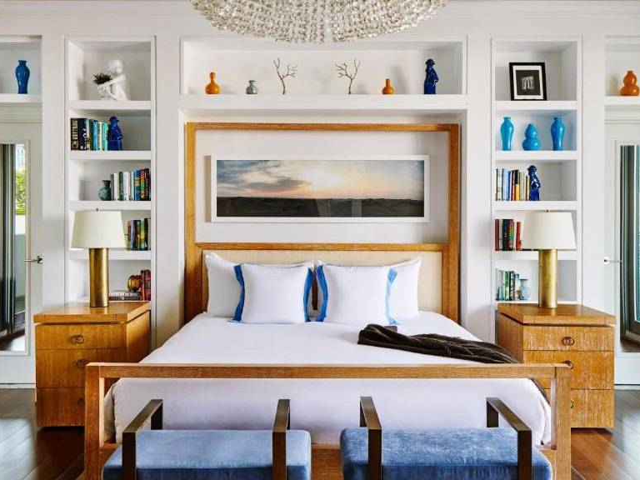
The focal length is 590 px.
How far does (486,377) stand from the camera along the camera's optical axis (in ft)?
7.62

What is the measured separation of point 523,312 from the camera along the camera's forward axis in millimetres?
3552

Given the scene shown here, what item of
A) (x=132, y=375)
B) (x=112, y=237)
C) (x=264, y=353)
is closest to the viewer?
(x=132, y=375)

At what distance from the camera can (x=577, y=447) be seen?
317 cm

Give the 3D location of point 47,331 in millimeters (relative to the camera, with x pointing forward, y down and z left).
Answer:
(3398, 528, 1580)

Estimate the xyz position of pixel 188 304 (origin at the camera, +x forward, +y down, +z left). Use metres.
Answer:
(4.14, 0.45, 0.92)

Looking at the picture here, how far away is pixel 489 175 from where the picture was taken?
396cm

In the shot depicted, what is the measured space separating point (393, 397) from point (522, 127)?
2545 millimetres

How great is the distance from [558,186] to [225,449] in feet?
10.6

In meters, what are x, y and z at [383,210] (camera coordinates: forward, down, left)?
(4.24, -0.21, -0.46)

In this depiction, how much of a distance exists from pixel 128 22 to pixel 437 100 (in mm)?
2123

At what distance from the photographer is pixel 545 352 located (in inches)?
135

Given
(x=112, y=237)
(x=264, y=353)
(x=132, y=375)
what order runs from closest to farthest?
(x=132, y=375) < (x=264, y=353) < (x=112, y=237)

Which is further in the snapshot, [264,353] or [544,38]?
[544,38]

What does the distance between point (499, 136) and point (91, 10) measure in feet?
9.50

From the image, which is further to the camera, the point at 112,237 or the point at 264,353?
the point at 112,237

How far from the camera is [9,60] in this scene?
4213 mm

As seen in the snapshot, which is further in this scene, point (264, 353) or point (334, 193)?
point (334, 193)

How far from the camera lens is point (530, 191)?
404 cm

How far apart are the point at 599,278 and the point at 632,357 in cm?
79

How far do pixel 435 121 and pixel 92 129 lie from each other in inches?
94.0

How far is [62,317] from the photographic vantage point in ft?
11.1

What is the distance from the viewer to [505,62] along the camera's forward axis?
13.7 feet
